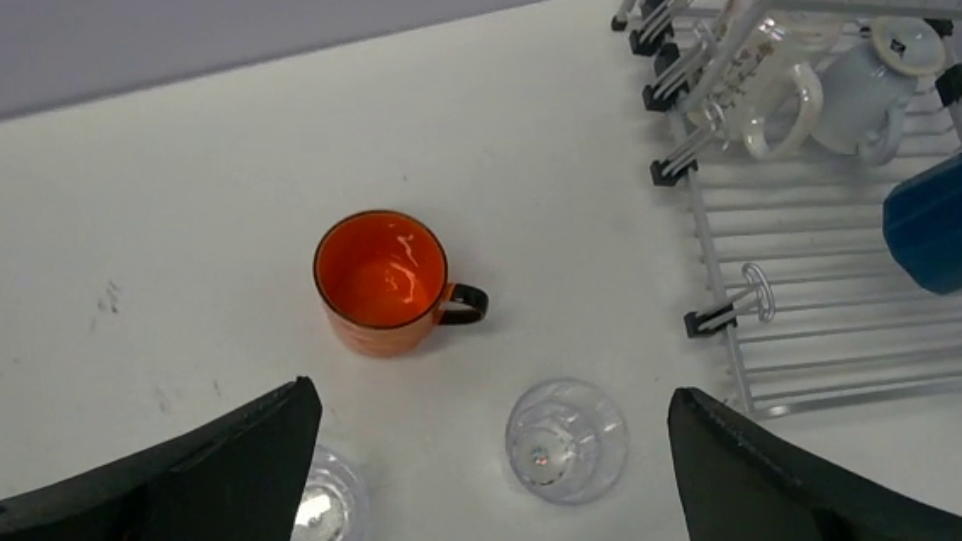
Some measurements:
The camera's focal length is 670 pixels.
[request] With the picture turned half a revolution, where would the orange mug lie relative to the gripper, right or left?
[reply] Right.
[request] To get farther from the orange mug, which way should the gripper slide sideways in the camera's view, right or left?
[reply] Right.
